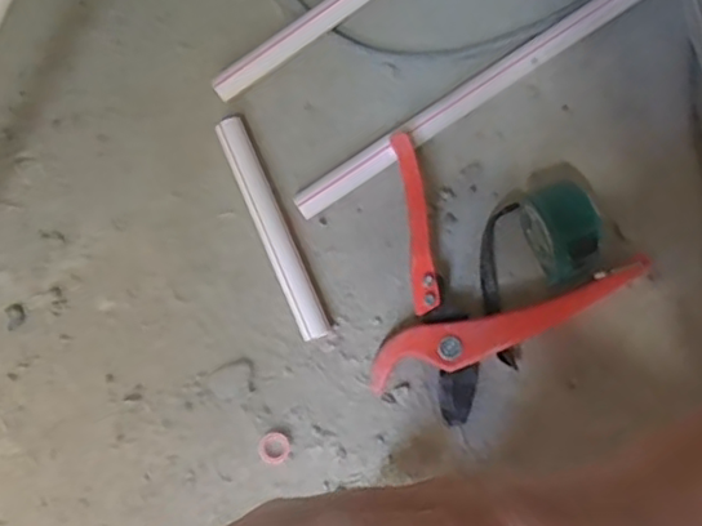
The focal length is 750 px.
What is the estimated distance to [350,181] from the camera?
54.2 cm

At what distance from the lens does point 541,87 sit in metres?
0.576

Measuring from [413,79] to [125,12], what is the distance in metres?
0.227

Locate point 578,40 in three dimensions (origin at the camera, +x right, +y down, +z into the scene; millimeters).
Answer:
(176, -172, 577)

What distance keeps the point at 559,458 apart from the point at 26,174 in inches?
16.93

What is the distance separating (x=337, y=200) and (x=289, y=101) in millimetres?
92

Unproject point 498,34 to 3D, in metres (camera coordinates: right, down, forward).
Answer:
(0.116, -0.180, 0.588)

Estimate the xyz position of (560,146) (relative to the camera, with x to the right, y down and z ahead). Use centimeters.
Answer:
(16.0, -8.9, 56.8)

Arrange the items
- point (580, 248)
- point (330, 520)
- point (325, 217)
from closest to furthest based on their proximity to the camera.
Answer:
point (330, 520) < point (580, 248) < point (325, 217)

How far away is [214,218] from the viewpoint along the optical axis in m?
0.561

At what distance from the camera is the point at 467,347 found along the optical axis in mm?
517

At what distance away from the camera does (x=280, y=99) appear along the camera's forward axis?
0.575 metres

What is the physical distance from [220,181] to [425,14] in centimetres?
20.8

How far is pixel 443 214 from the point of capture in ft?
1.827

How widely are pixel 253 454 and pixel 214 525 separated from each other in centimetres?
5.3

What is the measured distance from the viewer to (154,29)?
58.3 cm

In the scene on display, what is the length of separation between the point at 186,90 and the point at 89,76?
0.072 m

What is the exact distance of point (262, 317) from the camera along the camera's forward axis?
0.547 metres

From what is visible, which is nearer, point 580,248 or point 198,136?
point 580,248

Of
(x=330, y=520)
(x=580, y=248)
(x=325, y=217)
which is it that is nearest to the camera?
(x=330, y=520)

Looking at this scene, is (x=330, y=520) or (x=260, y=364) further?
(x=260, y=364)

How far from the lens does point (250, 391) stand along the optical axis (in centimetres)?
52.7

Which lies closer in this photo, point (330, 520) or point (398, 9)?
point (330, 520)
